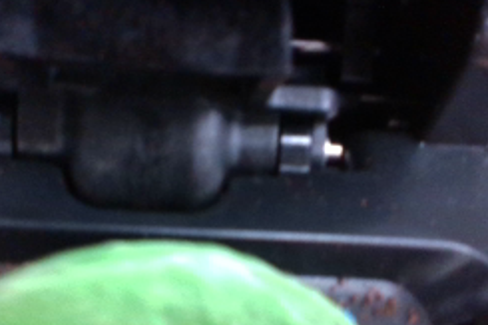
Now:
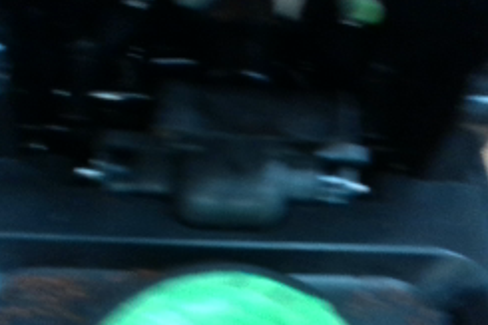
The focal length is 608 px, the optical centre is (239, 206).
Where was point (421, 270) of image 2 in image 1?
[416, 272]
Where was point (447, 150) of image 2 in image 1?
[461, 100]
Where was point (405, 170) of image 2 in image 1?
[404, 130]
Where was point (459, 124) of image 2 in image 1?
[476, 61]
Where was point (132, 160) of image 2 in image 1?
[10, 108]
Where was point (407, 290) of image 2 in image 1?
[398, 297]
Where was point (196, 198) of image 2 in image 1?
[93, 162]
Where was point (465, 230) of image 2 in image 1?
[483, 215]
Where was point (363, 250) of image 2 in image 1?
[332, 241]
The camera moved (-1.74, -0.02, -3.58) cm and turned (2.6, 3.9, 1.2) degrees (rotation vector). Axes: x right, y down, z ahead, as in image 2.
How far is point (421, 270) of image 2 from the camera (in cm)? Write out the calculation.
Match in image 1: (416, 272)
Lens distortion: small
Without the rotation = (416, 272) rotated by (-2.6, -3.9, -1.2) degrees = (374, 295)
Parallax in x = 374 - 421 = -47 px
Pixels from centre = 374 - 239 = 135 px
Depth = (focal length × move right - pixels from centre × move ahead) / parallax = (608 × (-1.74) - 135 × (-3.58)) / (-47) = (-1057.92 - (-483.3)) / (-47) = -574.62 / (-47) = 12.2 cm
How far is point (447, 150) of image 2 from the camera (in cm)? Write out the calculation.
Match in image 1: (461, 100)
Lens distortion: small
Without the rotation = (461, 100) rotated by (-2.6, -3.9, -1.2) degrees = (412, 126)
Parallax in x = 412 - 447 = -35 px
Pixels from centre = 412 - 239 = 173 px
Depth = (focal length × move right - pixels from centre × move ahead) / parallax = (608 × (-1.74) - 173 × (-3.58)) / (-35) = (-1057.92 - (-619.34)) / (-35) = -438.58 / (-35) = 12.5 cm
